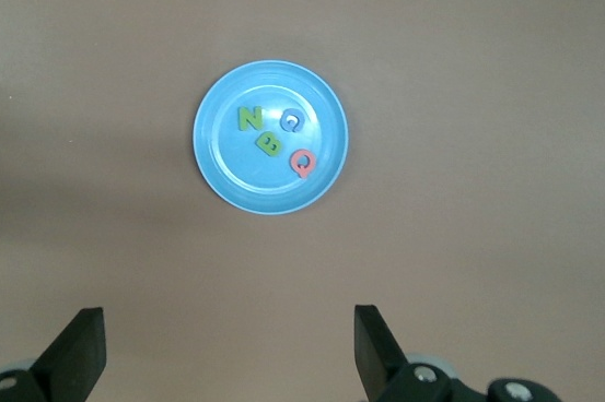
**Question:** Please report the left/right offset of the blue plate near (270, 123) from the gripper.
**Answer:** Right by 3.2 centimeters

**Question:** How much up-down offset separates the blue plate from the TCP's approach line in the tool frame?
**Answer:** Up by 6.0 centimeters

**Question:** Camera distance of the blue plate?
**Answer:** Roughly 55.9 centimeters

